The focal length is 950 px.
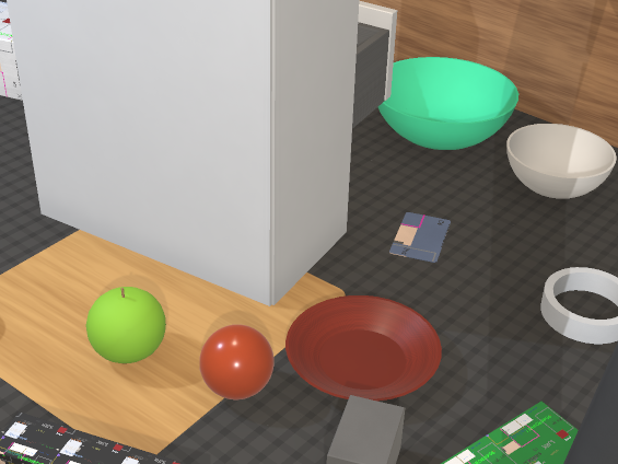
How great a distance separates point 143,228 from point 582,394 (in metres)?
0.48

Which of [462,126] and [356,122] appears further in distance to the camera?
[462,126]

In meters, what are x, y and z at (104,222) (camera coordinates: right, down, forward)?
(-0.224, -0.010, 1.049)

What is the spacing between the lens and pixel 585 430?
48.3 centimetres

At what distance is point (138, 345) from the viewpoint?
86.9 cm

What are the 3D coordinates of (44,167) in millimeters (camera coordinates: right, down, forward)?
(-291, -71, 1056)

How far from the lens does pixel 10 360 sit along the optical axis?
0.90 meters

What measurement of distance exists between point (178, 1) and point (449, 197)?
45.2 cm

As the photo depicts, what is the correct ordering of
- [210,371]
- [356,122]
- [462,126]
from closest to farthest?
1. [210,371]
2. [356,122]
3. [462,126]

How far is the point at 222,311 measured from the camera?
968 millimetres

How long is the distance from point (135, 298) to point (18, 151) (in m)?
0.43

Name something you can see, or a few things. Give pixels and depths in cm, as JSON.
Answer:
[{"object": "box", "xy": [364, 451], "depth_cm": 75.6}, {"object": "bowl", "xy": [447, 102], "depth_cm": 131.9}]

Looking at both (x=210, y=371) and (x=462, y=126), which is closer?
(x=210, y=371)

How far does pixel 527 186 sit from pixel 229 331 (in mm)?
473

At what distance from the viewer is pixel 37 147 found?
3.423 feet

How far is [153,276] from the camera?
3.320 feet

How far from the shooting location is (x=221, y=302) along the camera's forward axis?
979 millimetres

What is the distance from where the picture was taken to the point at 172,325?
94.9 cm
